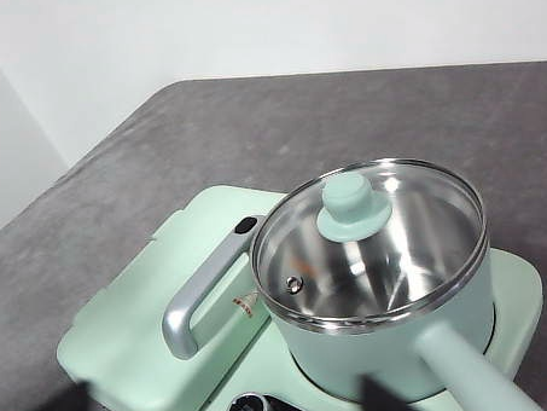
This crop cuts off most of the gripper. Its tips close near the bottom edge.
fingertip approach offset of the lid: 224 millimetres
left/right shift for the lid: right: 98 millimetres
